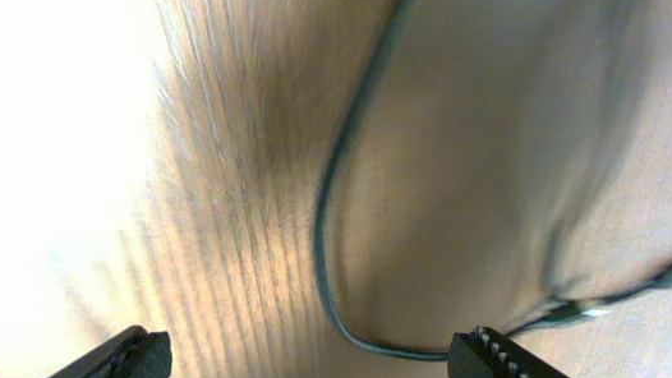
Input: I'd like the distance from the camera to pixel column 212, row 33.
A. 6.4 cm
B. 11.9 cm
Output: B. 11.9 cm
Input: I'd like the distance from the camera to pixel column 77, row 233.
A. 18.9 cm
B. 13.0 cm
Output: B. 13.0 cm
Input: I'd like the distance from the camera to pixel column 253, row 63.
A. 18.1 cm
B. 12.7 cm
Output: B. 12.7 cm
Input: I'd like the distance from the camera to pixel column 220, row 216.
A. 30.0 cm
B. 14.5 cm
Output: B. 14.5 cm
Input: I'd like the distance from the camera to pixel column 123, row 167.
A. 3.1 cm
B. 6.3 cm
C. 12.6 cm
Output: C. 12.6 cm
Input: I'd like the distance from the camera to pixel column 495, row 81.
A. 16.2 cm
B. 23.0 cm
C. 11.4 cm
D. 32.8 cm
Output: A. 16.2 cm
